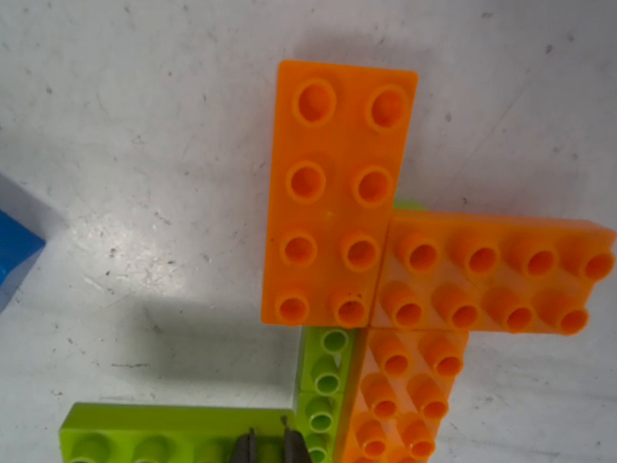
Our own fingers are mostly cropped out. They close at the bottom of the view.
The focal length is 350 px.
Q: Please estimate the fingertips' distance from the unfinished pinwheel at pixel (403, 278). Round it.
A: 6 cm
